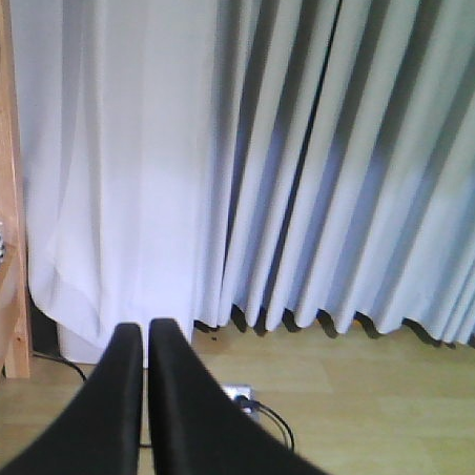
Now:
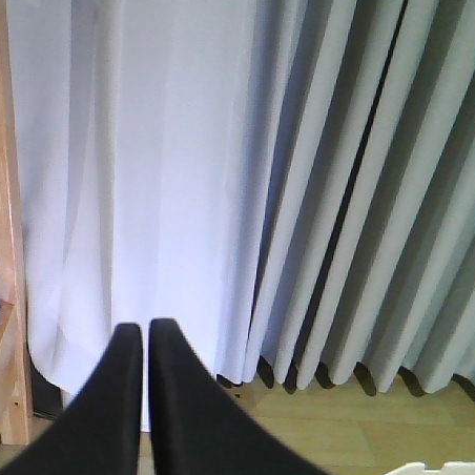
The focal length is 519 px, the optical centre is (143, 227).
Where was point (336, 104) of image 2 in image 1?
[293, 73]
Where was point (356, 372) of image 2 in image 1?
[319, 317]
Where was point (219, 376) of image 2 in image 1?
[197, 323]
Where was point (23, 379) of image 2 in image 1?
[25, 317]
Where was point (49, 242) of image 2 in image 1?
[46, 194]
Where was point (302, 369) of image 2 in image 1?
[270, 314]
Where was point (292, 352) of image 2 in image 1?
[261, 299]
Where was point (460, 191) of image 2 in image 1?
[401, 149]
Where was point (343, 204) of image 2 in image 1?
[301, 162]
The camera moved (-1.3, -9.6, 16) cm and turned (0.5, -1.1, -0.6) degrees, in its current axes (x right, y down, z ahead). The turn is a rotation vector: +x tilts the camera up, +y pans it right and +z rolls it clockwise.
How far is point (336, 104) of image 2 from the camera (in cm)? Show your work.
Match in image 1: (293, 73)
Lens distortion: small
With the camera's turn undone = (293, 73) rotated by (-0.5, 1.1, 0.6) degrees = (305, 79)
Shift in x = 305 − 336 = -31 px
Pixels from centre = 305 − 143 = 162 px
Depth = (focal length × move right − pixels from centre × move ahead) / shift = (519 × (-1.3) − 162 × 16) / (-31) = (-674.7 − 2592) / (-31) = -3266.7 / (-31) = 105.4 cm
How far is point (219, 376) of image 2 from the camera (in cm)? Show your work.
Match in image 1: (197, 323)
Lens distortion: small
With the camera's turn undone = (197, 323) rotated by (-0.5, 1.1, 0.6) degrees = (206, 329)
Shift in y = 329 − 376 = -47 px
Pixels from centre = 329 − 227 = 102 px
Depth = (focal length × move down − pixels from centre × move ahead) / shift = (519 × (-9.6) − 102 × 16) / (-47) = (-4982.4 − 1632) / (-47) = -6614.4 / (-47) = 140.7 cm
